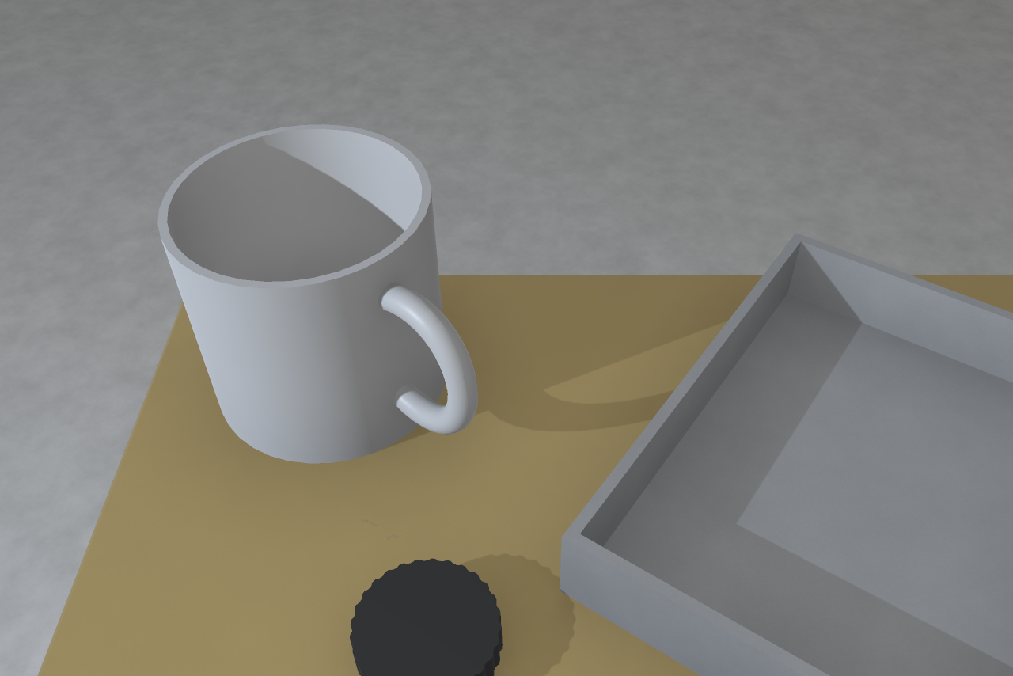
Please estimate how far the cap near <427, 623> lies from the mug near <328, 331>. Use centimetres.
approx. 10 cm
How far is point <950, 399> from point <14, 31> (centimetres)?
approx. 268 cm
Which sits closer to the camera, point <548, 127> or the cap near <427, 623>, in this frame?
the cap near <427, 623>
